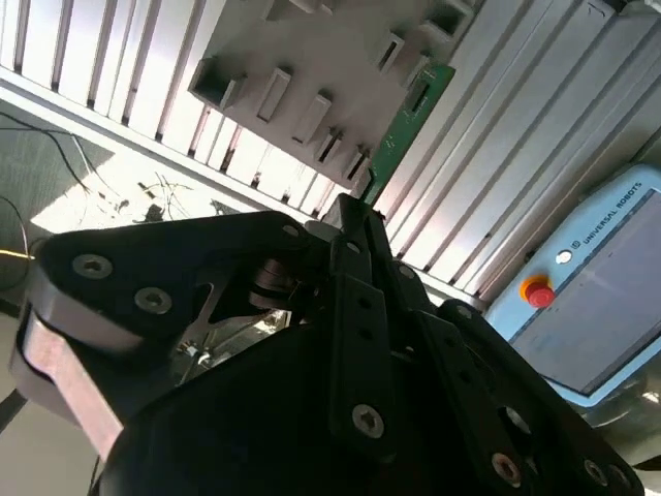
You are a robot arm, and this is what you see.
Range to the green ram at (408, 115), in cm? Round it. The green ram at (408, 115) sits about 16 centimeters away.
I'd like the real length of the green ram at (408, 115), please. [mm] Estimated 58 millimeters.
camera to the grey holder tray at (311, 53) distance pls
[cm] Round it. Maybe 40 centimeters.
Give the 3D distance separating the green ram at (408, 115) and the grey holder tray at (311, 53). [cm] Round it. ~28 centimeters
